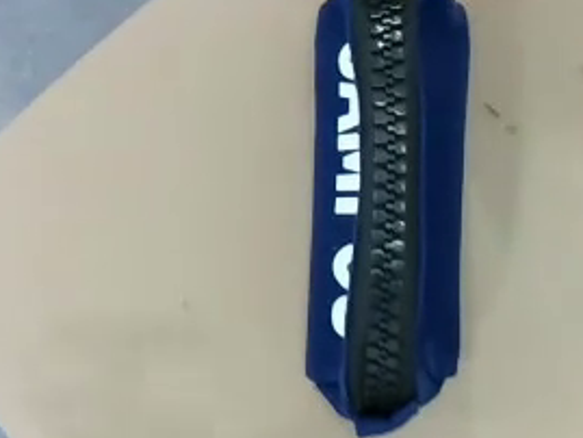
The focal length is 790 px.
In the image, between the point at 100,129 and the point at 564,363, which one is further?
the point at 100,129

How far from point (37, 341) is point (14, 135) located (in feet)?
0.383

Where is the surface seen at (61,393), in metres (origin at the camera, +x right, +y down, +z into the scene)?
(-0.128, 0.095, 0.414)

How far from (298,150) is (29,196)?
0.153m

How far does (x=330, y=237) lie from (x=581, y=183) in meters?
0.137

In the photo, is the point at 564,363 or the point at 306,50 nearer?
the point at 564,363

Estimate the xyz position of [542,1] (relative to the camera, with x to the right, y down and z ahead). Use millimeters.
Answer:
(137, -121, 405)

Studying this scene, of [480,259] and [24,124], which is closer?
[480,259]

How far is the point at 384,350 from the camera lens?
31.4 cm

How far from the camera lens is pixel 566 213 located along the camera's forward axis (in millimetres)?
394

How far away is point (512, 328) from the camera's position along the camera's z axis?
392 millimetres

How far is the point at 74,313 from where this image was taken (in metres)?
0.417

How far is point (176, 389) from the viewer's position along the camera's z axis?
408mm

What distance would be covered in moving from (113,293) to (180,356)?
1.96 inches

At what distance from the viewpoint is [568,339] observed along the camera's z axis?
0.389 m

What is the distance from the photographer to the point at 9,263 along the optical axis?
16.66 inches

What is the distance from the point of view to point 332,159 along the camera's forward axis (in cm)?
39.5
